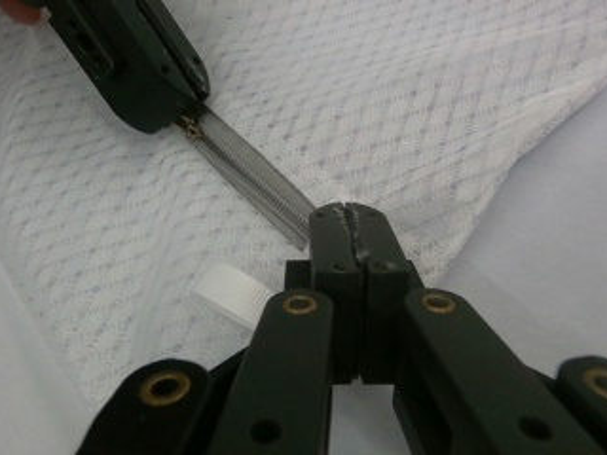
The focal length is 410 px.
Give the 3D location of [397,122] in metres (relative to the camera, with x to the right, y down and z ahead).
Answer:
(0.030, -0.034, 0.131)

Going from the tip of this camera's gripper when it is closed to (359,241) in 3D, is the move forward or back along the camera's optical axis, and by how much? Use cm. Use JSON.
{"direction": "back", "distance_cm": 3.0}

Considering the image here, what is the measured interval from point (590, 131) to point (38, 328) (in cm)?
17.3

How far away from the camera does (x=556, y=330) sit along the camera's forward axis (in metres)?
0.10

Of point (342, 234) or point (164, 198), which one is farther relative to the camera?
point (164, 198)

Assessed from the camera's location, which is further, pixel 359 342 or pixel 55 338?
pixel 55 338

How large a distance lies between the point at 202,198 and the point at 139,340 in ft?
0.15

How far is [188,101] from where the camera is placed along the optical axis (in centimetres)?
12.6

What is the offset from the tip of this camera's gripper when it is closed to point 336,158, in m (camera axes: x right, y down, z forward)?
(-0.003, -0.028, 0.018)

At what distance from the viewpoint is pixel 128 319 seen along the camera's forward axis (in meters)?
0.12

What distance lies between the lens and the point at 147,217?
132 mm

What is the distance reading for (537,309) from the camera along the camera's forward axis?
0.329 ft

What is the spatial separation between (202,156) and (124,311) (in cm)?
5.4

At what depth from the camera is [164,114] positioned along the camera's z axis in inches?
5.00

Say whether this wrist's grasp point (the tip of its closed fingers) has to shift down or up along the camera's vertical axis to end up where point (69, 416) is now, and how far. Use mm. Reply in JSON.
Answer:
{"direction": "down", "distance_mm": 42}

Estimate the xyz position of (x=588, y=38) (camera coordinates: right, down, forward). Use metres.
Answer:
(0.095, -0.063, 0.133)

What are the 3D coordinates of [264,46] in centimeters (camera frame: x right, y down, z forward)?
(-1.5, -7.0, 16.0)

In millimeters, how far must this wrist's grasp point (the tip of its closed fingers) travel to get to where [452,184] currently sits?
35

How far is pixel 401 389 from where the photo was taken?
0.07 metres

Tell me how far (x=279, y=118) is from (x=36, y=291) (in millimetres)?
92

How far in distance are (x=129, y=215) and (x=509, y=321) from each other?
0.378 feet

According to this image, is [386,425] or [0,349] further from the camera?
[0,349]

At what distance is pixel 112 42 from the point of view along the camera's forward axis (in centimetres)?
11.7

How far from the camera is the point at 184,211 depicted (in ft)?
0.42

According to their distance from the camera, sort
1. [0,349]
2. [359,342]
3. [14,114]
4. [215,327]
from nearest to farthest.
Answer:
[359,342]
[215,327]
[0,349]
[14,114]

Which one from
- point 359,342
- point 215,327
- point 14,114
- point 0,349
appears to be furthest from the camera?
point 14,114
